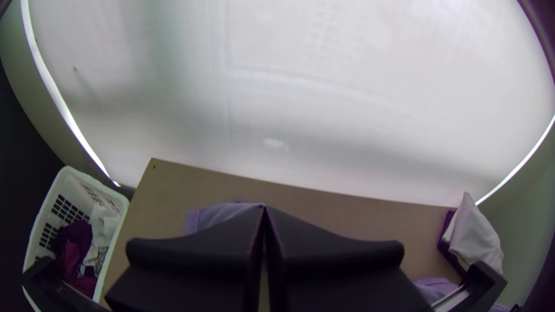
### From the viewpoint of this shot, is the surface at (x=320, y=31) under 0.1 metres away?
no

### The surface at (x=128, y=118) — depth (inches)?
Approximately 16.6 inches.

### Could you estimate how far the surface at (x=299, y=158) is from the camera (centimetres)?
Depth: 46.5 centimetres.

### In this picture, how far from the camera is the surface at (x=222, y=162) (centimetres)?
I'd say 52.2 centimetres.

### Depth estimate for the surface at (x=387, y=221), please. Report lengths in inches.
Approximately 16.8 inches.

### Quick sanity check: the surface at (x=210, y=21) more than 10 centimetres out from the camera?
yes

